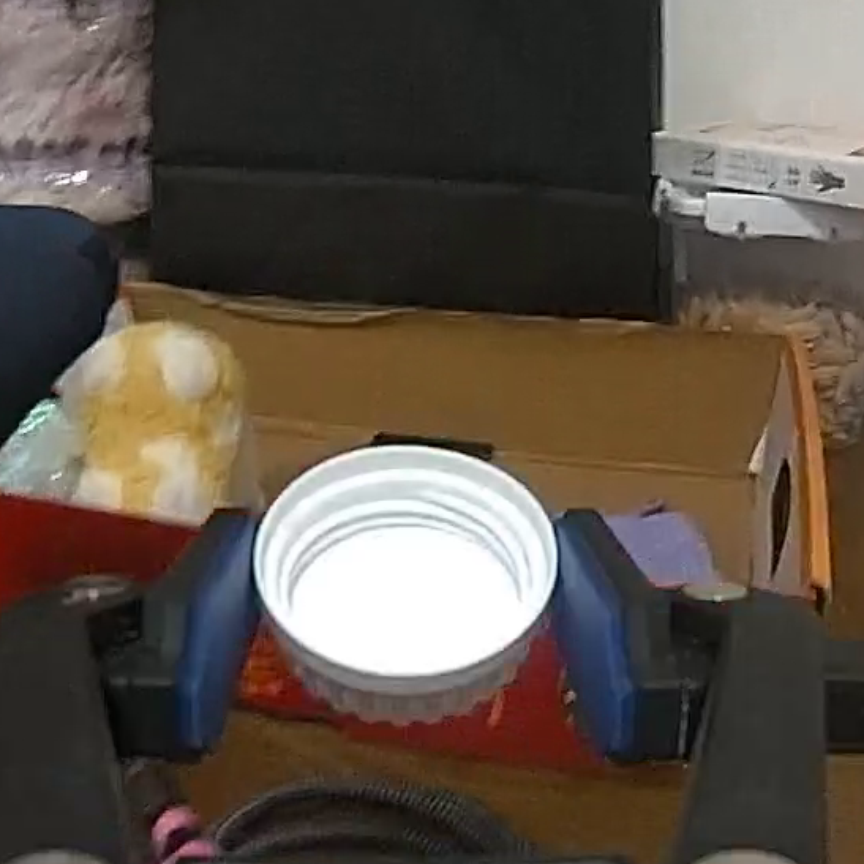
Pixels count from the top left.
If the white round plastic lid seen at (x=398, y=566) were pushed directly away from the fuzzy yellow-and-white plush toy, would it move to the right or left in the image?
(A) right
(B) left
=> (A) right
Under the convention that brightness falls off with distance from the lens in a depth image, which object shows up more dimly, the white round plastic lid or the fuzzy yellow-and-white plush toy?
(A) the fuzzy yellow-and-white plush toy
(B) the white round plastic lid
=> (A) the fuzzy yellow-and-white plush toy
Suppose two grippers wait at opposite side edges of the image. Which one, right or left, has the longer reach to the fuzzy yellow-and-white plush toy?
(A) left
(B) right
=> (B) right
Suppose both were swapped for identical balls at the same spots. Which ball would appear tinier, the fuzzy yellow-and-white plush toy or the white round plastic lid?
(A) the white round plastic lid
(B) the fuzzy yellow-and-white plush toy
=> (B) the fuzzy yellow-and-white plush toy
